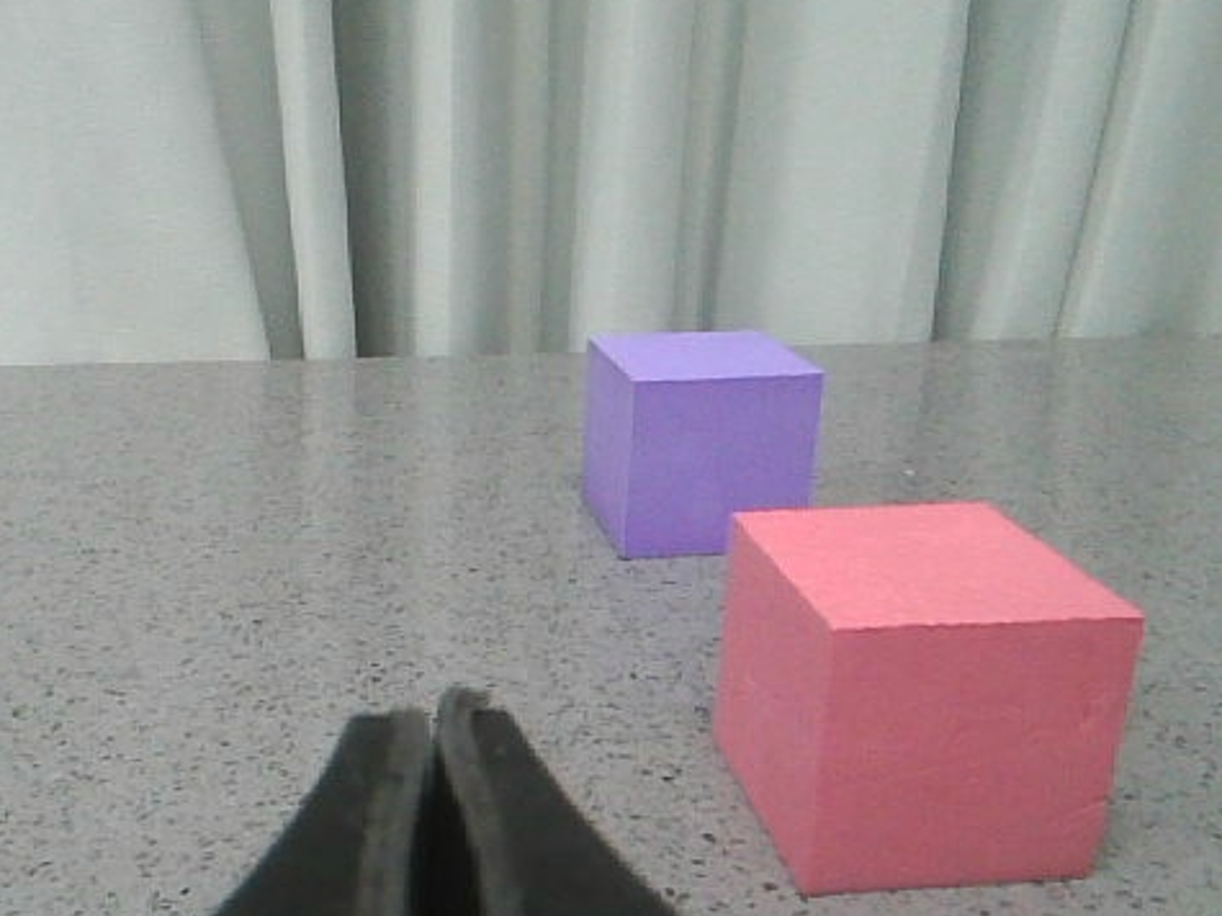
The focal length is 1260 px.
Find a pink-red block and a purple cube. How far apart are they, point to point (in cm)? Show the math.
Pink-red block: pixel (930, 672), depth ≈ 23.5 cm
Purple cube: pixel (701, 418), depth ≈ 39.1 cm
Gap in the image plane ≈ 5.8 cm
Depth gap = 39.1 - 23.5 = 15.6 cm
Distance = √(gap in the image plane² + depth gap²) = √(5.8² + 15.6²) = 16.6 cm
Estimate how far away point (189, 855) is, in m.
0.26
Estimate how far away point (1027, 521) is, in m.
0.44
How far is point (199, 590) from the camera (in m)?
0.39
